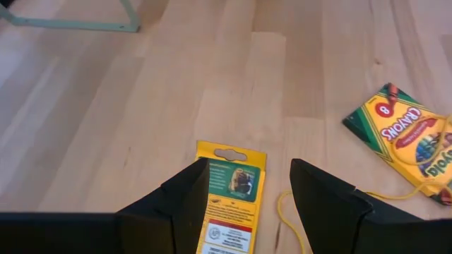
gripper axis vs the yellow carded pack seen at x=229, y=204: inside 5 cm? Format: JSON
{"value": false}
